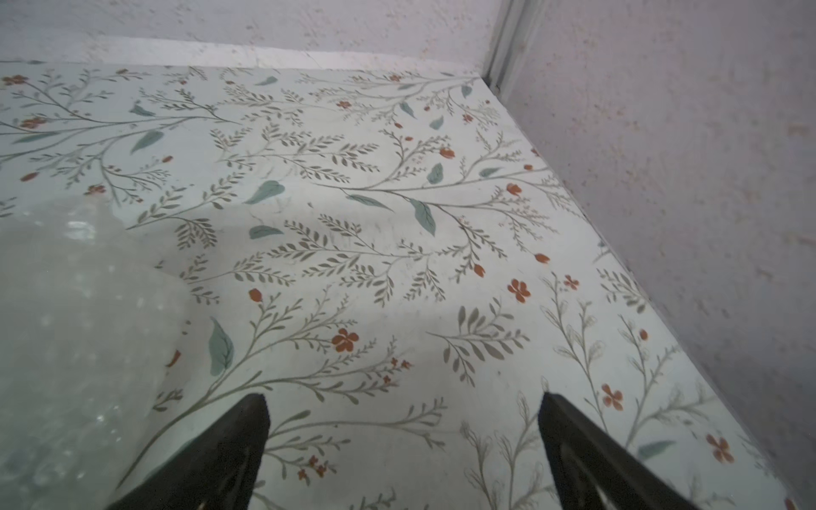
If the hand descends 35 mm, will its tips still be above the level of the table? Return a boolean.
true

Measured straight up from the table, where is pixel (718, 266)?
approx. 16 mm

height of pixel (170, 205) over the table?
approx. 0 mm

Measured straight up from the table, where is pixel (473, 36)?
approx. 26 mm

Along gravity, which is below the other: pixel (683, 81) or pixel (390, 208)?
pixel (390, 208)

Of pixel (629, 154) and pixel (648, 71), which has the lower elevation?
pixel (629, 154)

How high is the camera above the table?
approx. 173 mm

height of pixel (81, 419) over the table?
approx. 44 mm

